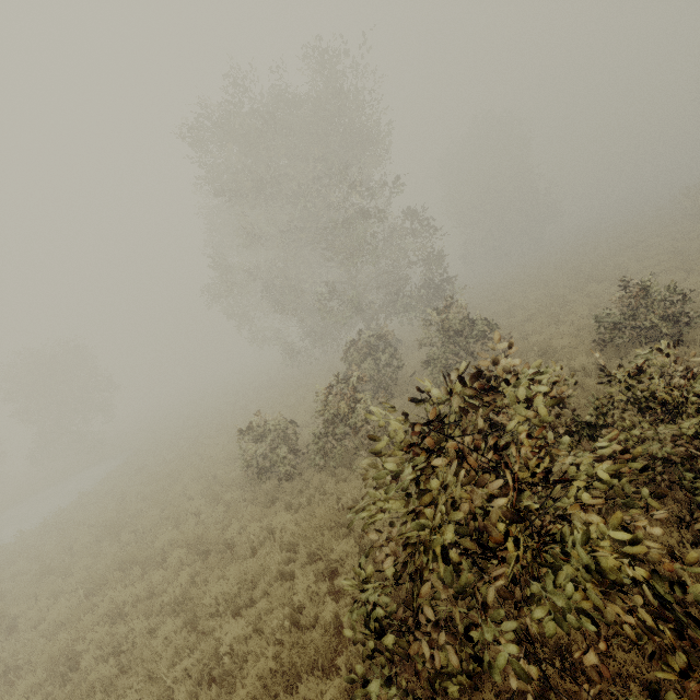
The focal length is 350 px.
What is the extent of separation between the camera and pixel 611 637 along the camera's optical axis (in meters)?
4.09

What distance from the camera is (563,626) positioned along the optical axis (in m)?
2.52

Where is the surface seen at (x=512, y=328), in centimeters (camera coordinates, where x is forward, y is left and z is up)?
(1534, -712, 93)

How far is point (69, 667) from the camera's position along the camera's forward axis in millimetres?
7199

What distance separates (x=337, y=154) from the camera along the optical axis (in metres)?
19.0

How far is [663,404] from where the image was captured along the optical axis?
470 centimetres

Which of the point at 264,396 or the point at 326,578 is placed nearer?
the point at 326,578

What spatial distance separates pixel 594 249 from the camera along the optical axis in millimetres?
26375

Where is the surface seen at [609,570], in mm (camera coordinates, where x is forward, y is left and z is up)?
(2471, -1834, -1556)

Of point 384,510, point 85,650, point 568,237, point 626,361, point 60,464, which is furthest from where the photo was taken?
point 568,237

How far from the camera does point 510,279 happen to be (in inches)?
1141

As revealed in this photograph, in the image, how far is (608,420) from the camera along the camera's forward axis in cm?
514

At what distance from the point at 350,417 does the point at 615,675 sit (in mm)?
7042

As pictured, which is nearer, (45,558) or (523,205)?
(45,558)

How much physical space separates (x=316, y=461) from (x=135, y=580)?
17.9 feet

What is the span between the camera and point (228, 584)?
22.6ft

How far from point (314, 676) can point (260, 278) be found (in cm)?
2005

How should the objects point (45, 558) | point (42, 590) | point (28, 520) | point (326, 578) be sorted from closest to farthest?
point (326, 578) → point (42, 590) → point (45, 558) → point (28, 520)

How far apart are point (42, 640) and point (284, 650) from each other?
287 inches

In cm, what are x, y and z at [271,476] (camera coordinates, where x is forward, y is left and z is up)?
(1174, 262, -424)

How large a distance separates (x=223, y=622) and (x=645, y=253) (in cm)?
2453

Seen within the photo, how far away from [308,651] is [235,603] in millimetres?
2431
